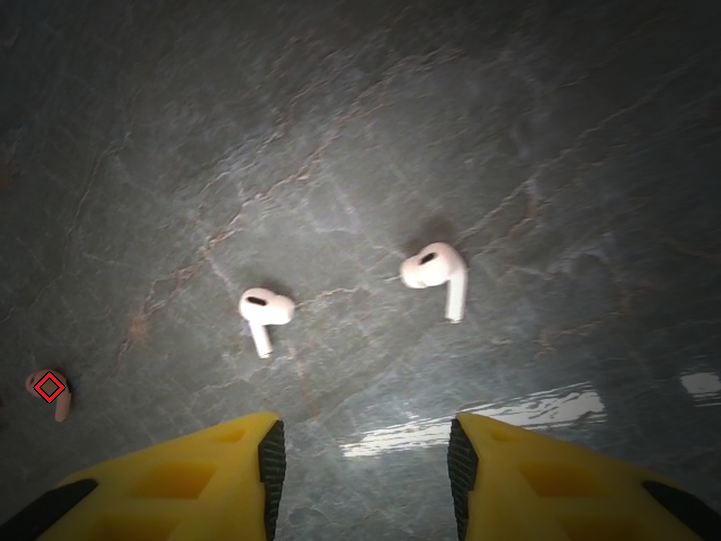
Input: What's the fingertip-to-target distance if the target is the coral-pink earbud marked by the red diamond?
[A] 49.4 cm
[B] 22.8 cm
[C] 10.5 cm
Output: B
